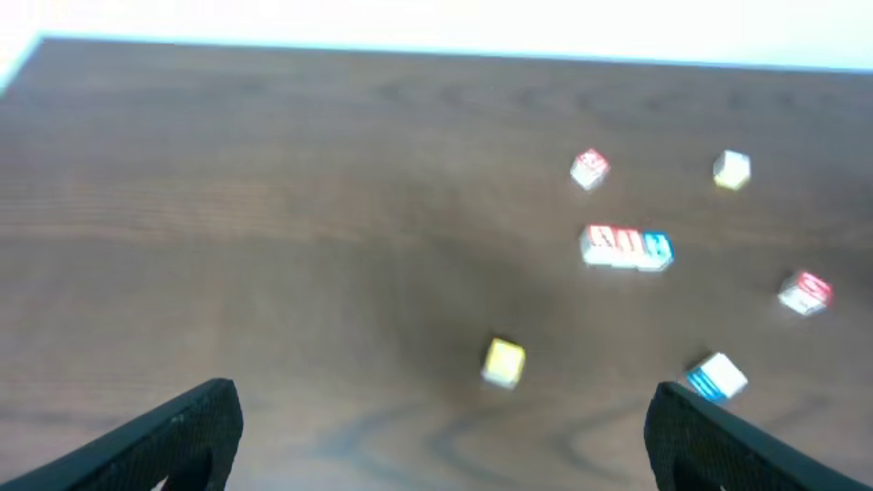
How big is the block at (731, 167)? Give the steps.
Real size ≈ 5.0 cm
Endpoints: (731, 150), (731, 188)
Size in the image = 188 - 150 = 38 px
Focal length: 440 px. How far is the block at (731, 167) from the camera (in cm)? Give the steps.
Distance from the camera = focal length × real size / size in the image = 440 × 5.0 / 38 = 57.9 cm
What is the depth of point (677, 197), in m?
0.568
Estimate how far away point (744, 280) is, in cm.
51.1
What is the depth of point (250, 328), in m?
0.445
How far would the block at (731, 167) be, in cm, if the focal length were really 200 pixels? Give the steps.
Distance from the camera = focal length × real size / size in the image = 200 × 5.0 / 38 = 26.3 cm
